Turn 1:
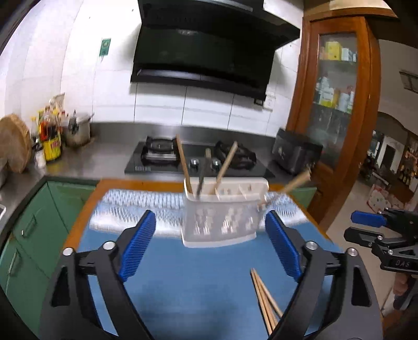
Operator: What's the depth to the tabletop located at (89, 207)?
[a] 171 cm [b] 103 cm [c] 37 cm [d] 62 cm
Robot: c
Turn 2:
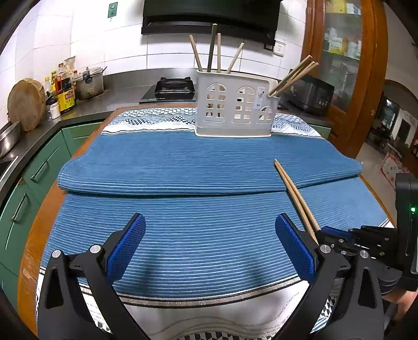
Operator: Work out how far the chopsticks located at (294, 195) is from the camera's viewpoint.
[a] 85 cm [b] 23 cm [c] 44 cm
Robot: b
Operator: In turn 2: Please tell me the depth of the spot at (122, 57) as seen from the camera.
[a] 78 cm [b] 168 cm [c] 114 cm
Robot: a
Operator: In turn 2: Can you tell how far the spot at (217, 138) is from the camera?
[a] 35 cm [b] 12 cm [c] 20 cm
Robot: a
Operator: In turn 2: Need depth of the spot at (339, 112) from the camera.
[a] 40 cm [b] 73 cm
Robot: b
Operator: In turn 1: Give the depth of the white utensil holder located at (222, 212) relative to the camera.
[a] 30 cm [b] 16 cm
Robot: a
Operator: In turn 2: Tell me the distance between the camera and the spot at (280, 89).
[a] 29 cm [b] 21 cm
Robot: a
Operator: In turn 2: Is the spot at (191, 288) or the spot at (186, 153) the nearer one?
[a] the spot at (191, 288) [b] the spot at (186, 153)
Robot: a
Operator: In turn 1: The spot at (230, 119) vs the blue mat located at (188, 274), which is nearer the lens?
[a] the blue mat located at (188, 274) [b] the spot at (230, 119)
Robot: a
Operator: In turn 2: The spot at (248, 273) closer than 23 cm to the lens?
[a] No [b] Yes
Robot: b
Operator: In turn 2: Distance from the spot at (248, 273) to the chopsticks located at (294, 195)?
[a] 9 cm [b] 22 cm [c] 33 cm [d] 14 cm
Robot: d
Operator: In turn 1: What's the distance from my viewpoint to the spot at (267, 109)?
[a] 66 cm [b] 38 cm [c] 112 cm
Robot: c
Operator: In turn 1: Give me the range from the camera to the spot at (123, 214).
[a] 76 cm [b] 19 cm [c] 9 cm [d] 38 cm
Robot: d
